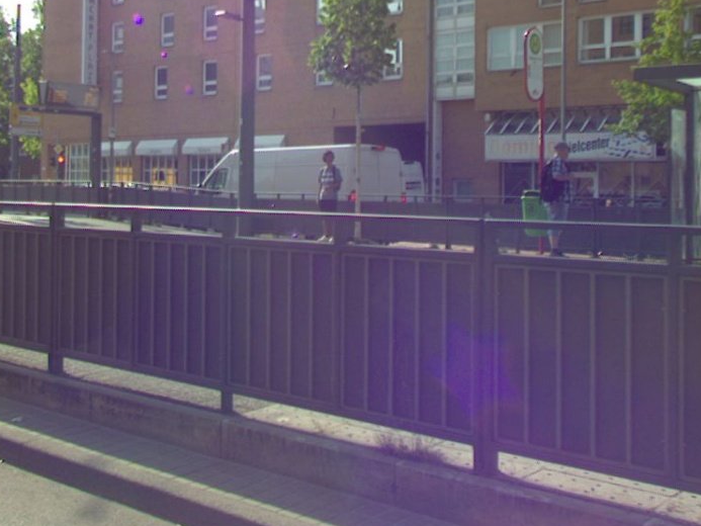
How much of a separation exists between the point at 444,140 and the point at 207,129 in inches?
543

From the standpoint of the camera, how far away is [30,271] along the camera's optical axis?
5.86 m

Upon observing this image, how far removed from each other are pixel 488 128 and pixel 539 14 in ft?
15.8

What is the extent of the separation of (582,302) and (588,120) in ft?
86.8

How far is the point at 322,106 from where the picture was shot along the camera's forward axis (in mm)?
46015

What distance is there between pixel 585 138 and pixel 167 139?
23.8m

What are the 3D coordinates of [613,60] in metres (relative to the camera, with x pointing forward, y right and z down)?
(37.37, 9.48, -7.19)

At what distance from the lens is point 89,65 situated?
5604 cm

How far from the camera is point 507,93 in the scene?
40000mm

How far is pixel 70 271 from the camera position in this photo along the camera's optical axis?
5.70 meters

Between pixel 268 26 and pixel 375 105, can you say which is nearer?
pixel 375 105

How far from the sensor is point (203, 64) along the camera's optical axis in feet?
167

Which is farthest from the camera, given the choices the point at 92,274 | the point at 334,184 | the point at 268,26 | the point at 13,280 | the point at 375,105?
the point at 268,26

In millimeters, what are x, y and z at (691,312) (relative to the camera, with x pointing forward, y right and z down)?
(12214, 3866, 508)

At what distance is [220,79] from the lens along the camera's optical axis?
50.1 meters

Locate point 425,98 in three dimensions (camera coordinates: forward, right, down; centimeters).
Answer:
(4240, 311, -671)

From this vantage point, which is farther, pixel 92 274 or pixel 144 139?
pixel 144 139

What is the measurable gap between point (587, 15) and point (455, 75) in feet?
19.6

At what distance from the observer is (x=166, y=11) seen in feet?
172

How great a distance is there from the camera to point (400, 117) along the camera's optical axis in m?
43.2

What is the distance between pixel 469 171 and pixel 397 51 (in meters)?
24.1

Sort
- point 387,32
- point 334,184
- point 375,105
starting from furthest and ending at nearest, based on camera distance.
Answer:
1. point 375,105
2. point 334,184
3. point 387,32

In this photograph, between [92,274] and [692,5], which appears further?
[692,5]
